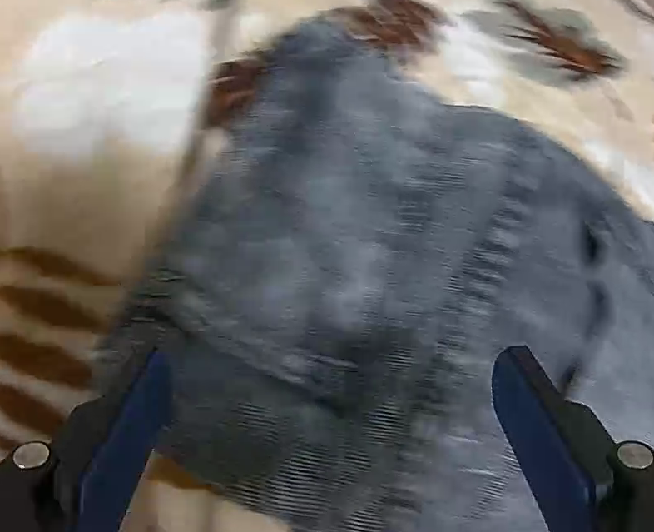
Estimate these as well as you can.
Q1. What depth would a depth sensor at the camera report for point (131, 121)? Tell me briefly.
A1. The scene depth at point (131, 121) is 184 mm.

Q2. What depth would a depth sensor at the camera report for point (363, 414)? Tell me briefly.
A2. The scene depth at point (363, 414) is 146 mm.

Q3. What depth would a depth sensor at the camera report for point (381, 216)? Tell me briefly.
A3. The scene depth at point (381, 216) is 167 mm.

Q4. What depth would a depth sensor at the camera report for point (205, 515)? Tell me briefly.
A4. The scene depth at point (205, 515) is 149 mm.

Q5. What depth would a depth sensor at the camera report for point (379, 259)? Tell me briefly.
A5. The scene depth at point (379, 259) is 164 mm.

Q6. What depth would a depth sensor at the camera report for point (173, 110)? Tell me briefly.
A6. The scene depth at point (173, 110) is 192 mm.

Q7. Let me know whether point (575, 83) is farther from the camera than 190 mm. Yes or no?
A7. yes

